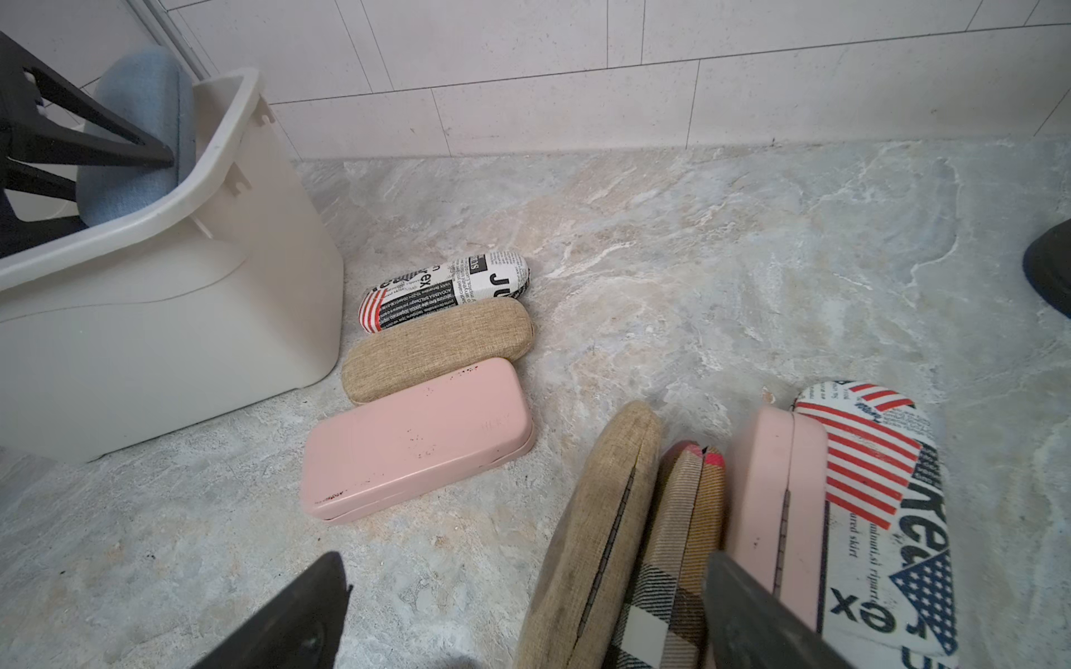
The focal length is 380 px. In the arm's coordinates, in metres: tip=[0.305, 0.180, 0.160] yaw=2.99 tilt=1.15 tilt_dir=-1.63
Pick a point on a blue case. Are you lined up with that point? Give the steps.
Blue case: pixel (139, 110)
Spot straight below the gripper: (564, 617)
Offset right in the image ≈ -0.241 m
Offset up in the image ≈ 0.249 m
Image right, in the arm's axes = (cos(yaw), sin(yaw)) = (cos(2.99), sin(2.99)) = (-0.989, 0.151)
Image up, in the arm's axes = (-sin(yaw), cos(yaw)) = (-0.151, -0.989)
Move = offset right × image right + offset up × image up = -0.241 × (-0.989, 0.151) + 0.249 × (-0.151, -0.989) = (0.201, -0.283) m
New position = tip + move = (0.305, 0.180) + (0.201, -0.283) = (0.506, -0.103) m
Length of the move = √(0.201² + (-0.283)²) = 0.347 m
Lined up (within 0.02 m)? 0.347 ≥ 0.02, so no
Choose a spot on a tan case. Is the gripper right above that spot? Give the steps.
Tan case: pixel (598, 522)
Spot straight below the gripper: (564, 617)
Offset right in the image ≈ 0.020 m
Offset up in the image ≈ 0.035 m
Image right, in the arm's axes = (cos(yaw), sin(yaw)) = (cos(2.99), sin(2.99)) = (-0.989, 0.151)
Image up, in the arm's axes = (-sin(yaw), cos(yaw)) = (-0.151, -0.989)
Move = offset right × image right + offset up × image up = 0.020 × (-0.989, 0.151) + 0.035 × (-0.151, -0.989) = (-0.025, -0.032) m
New position = tip + move = (0.305, 0.180) + (-0.025, -0.032) = (0.280, 0.148) m
Length of the move = √((-0.025)² + (-0.032)²) = 0.041 m
Lined up (within 0.02 m)? 0.041 ≥ 0.02, so no
